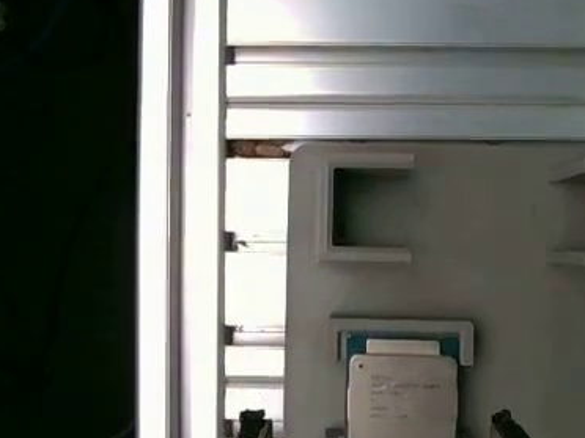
1. What is the distance between the camera and point (309, 284)? [millimetres]
258 millimetres
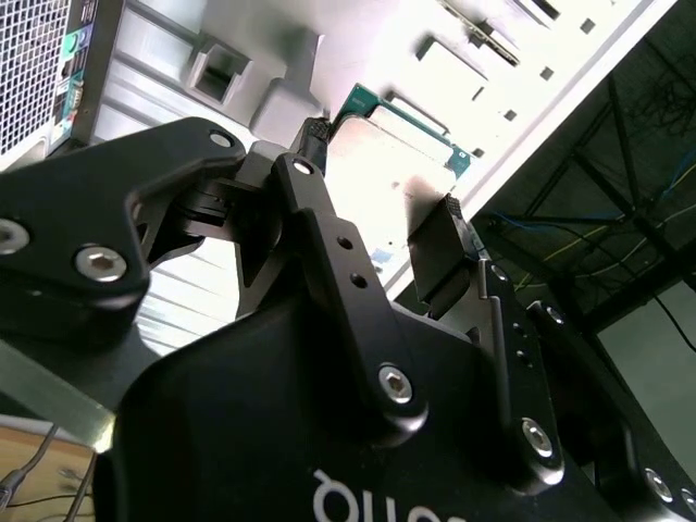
2. What is the distance between the camera and the cpu at pixel (402, 175)? [millimetres]
145 millimetres
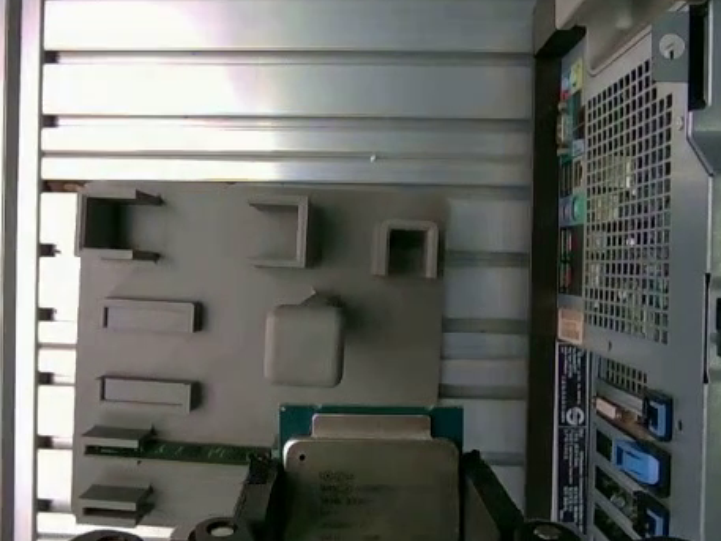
3. What is the distance between the camera and the grey plastic fixture plate at pixel (224, 336)? [millimetres]
368 millimetres
